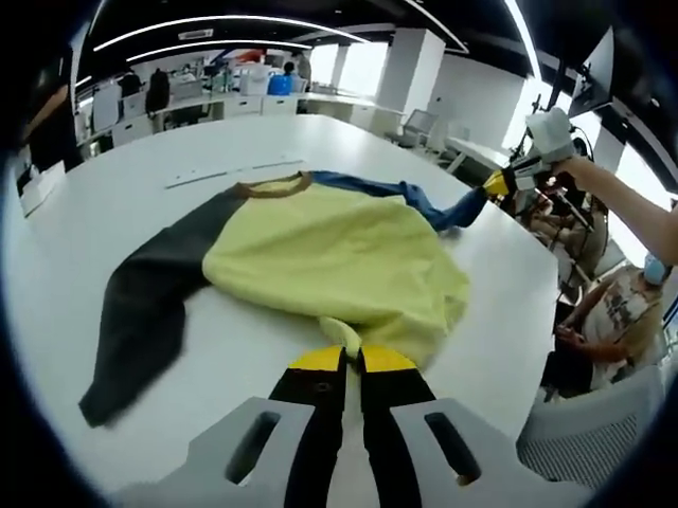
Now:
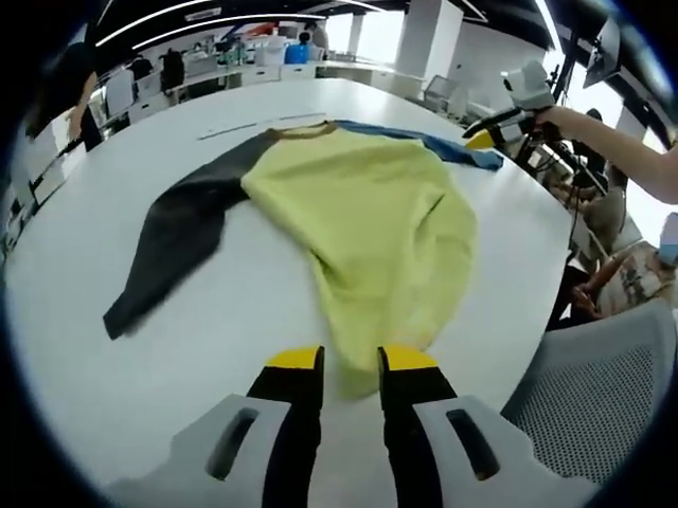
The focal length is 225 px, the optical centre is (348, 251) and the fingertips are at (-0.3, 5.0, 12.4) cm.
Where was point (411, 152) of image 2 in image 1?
[394, 212]
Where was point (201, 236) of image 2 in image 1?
[162, 333]
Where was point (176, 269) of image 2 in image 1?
[143, 372]
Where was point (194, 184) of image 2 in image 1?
[151, 259]
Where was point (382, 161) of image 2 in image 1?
[363, 224]
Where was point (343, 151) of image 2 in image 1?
[319, 214]
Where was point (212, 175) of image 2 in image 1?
[172, 246]
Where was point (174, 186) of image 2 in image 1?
[132, 256]
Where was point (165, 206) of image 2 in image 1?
[123, 283]
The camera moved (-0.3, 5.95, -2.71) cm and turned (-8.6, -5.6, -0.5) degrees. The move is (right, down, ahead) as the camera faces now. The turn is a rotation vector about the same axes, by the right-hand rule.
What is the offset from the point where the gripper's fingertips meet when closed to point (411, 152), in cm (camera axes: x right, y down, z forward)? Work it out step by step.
Same point in image 1: (394, 212)
Lens distortion: too large to triangulate
Estimated depth ≈ 28.5 cm
Right of the camera ≈ 8.8 cm
Down from the camera ≈ -13.9 cm
Offset = (right, down, depth) − fingertips = (8.8, -13.9, 28.5) − (-0.3, 5.0, 12.4) = (9.1, -18.9, 16.1) cm
Between the fingers? no
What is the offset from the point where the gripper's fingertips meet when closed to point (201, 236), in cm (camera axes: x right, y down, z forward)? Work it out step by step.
Same point in image 1: (162, 333)
Lens distortion: too large to triangulate
Estimated depth ≈ 17.7 cm
Right of the camera ≈ -13.7 cm
Down from the camera ≈ -1.4 cm
Offset = (right, down, depth) − fingertips = (-13.7, -1.4, 17.7) − (-0.3, 5.0, 12.4) = (-13.4, -6.4, 5.3) cm
Between the fingers? no
